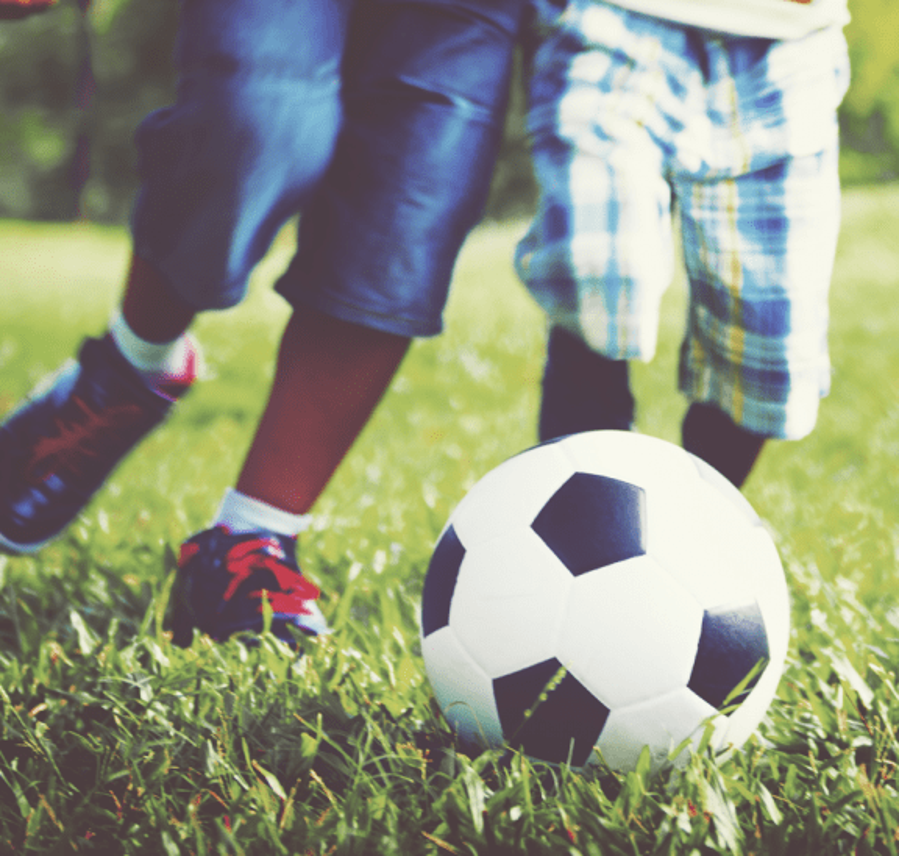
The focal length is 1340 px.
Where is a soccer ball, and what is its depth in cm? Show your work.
Pixel: (603, 606)
Edge pixels: (422, 606), (787, 603)
Size in pixels = √((787 - 422)² + (606 - 603)²) = 365 px
Real size ≈ 21.9 cm
Depth = focal length × real size / size in pixels = 1340 × 21.9 / 365 = 80.4 cm
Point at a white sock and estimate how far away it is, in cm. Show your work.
Pixel: (258, 516)
Edge pixels: (219, 510), (308, 525)
Size in pixels = √((308 - 219)² + (525 - 510)²) = 90 px
Real size ≈ 6.7 cm
Depth = focal length × real size / size in pixels = 1340 × 6.7 / 90 = 99.8 cm
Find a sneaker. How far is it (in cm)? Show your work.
Pixel: (242, 588)
Edge pixels: (177, 580), (317, 595)
Size in pixels = √((317 - 177)² + (595 - 580)²) = 141 px
Real size ≈ 10.2 cm
Depth = focal length × real size / size in pixels = 1340 × 10.2 / 141 = 96.9 cm
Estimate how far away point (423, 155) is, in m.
0.948
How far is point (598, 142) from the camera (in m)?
0.938
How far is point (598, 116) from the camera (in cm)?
94.3
